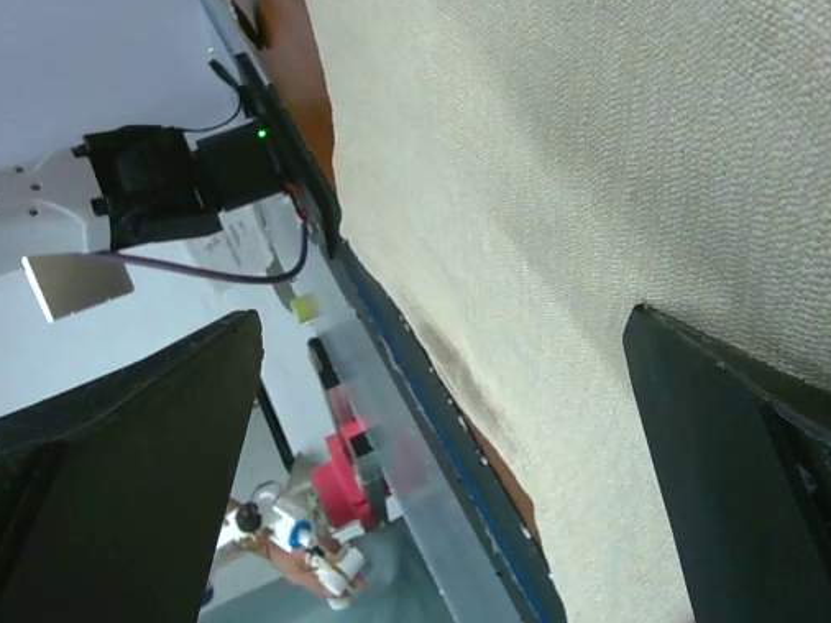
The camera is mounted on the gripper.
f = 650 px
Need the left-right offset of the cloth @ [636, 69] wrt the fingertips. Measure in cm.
right by 3.5 centimeters
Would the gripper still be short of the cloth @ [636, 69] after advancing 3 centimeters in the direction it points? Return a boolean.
false
